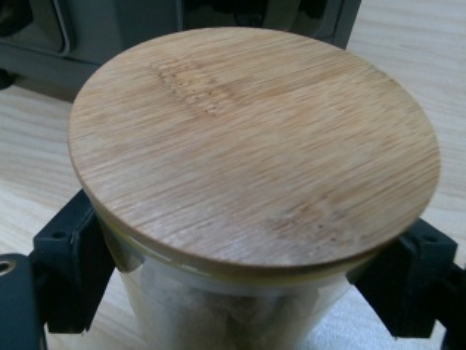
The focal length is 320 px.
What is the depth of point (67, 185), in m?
0.170
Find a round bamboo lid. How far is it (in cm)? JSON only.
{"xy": [254, 145], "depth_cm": 6.2}
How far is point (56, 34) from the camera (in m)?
0.161
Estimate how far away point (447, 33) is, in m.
0.273
